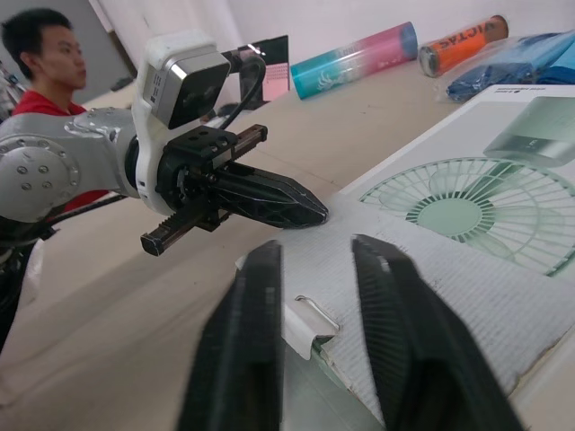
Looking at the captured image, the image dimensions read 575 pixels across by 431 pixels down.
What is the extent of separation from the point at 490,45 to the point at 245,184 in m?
0.49

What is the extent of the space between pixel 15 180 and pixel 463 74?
1.586 ft

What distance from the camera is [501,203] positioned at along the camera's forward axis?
0.586 feet

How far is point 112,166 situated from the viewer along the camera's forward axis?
255 mm

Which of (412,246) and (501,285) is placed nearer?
(501,285)

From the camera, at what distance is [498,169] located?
19.9 cm

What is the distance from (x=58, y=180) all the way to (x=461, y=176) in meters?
0.26

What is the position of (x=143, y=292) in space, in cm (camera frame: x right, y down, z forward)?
(-15.2, 7.8, 37.3)

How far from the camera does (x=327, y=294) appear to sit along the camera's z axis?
168 millimetres

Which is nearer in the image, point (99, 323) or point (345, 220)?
point (345, 220)

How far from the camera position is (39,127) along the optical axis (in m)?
0.24

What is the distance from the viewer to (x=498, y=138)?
22.1 cm

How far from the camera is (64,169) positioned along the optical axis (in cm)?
24.3

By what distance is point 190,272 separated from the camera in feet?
1.22

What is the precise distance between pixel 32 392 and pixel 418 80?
620mm

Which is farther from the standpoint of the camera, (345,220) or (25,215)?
(25,215)

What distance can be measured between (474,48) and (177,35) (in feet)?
1.63

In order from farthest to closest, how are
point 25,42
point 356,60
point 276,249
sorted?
point 25,42 > point 356,60 > point 276,249

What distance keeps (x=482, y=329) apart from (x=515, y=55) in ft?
1.29

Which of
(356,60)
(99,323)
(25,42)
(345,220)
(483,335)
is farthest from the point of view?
(25,42)

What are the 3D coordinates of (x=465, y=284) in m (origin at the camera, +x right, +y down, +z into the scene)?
(0.075, 0.028, 0.148)

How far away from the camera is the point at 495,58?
0.41 meters

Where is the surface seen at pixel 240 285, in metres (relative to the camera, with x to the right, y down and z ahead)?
(-0.010, 0.014, 0.074)
